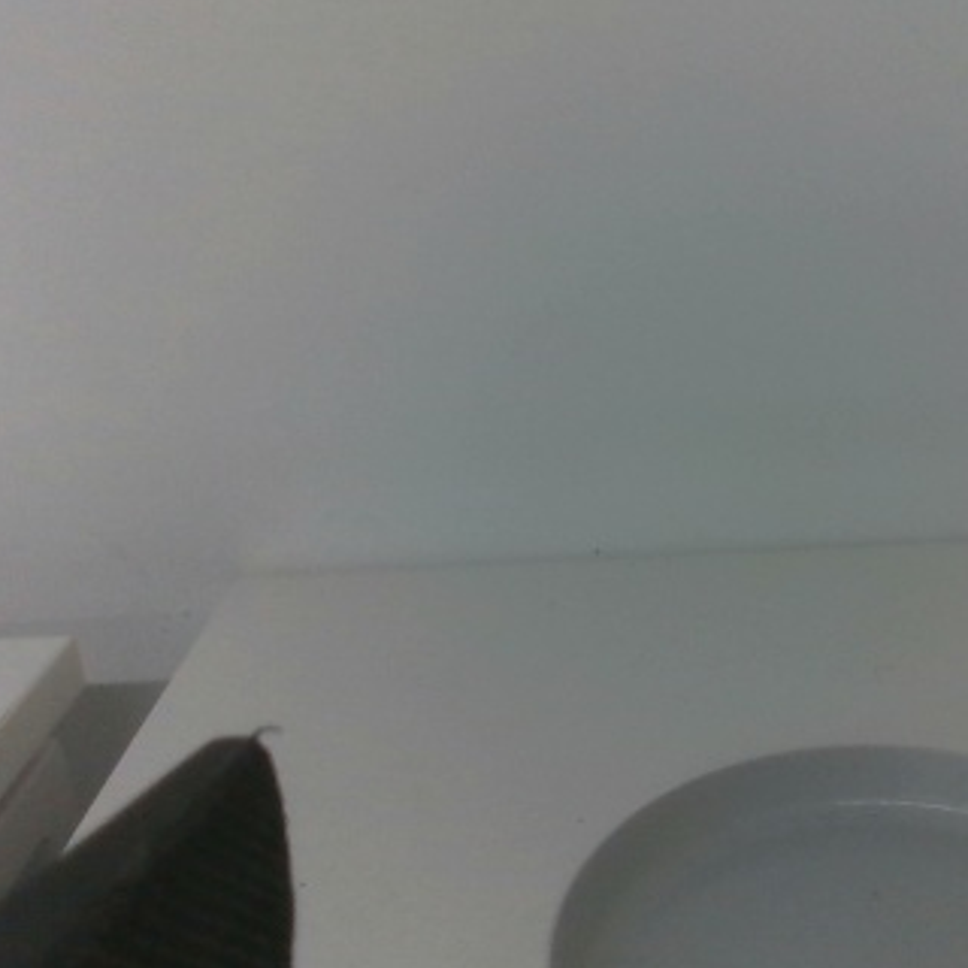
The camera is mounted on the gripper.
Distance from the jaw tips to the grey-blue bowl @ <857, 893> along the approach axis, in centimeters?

24.7cm.

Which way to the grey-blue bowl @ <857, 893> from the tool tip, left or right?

Right, as far as I can tell.

